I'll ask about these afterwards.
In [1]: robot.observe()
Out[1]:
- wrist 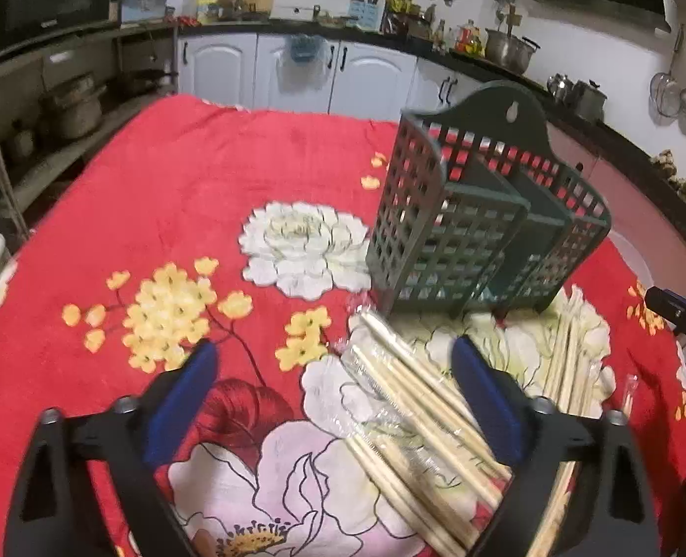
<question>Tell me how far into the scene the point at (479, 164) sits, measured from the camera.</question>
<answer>about 18 cm</answer>
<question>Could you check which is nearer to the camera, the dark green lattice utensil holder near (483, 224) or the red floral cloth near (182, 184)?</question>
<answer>the dark green lattice utensil holder</answer>
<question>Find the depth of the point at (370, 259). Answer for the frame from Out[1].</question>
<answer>about 23 cm</answer>
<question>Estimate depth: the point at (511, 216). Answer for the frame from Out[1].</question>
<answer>about 15 cm</answer>
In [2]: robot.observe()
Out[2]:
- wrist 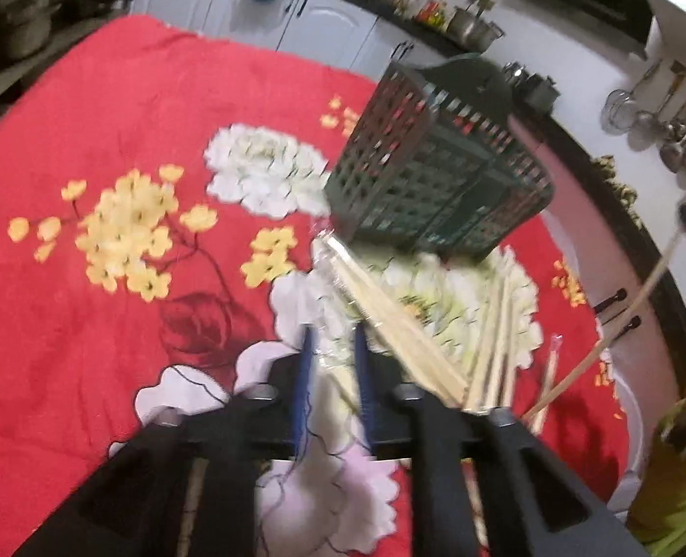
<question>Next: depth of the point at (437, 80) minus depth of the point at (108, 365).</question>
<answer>about 8 cm</answer>
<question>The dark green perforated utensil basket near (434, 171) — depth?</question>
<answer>about 17 cm</answer>
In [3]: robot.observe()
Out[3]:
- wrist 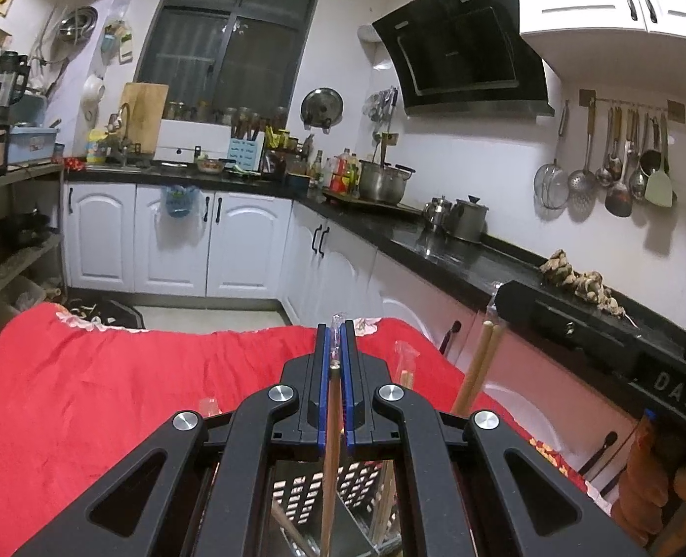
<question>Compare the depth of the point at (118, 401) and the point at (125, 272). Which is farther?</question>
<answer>the point at (125, 272)</answer>
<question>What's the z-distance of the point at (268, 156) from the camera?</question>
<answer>about 183 cm</answer>
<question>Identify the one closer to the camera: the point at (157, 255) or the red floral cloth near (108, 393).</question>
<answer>the red floral cloth near (108, 393)</answer>
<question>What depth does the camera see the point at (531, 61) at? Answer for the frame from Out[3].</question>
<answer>about 69 cm</answer>
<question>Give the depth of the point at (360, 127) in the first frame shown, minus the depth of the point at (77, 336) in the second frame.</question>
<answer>34 cm</answer>
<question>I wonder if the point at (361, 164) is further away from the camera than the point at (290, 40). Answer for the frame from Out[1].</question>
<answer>nope</answer>
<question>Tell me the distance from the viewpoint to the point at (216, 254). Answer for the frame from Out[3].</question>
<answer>about 147 cm</answer>
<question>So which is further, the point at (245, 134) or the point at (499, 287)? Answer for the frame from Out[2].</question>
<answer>the point at (499, 287)</answer>
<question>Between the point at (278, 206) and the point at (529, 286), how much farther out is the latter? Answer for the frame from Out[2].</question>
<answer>about 12 cm</answer>
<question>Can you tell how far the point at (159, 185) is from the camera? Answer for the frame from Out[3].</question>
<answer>about 121 cm</answer>
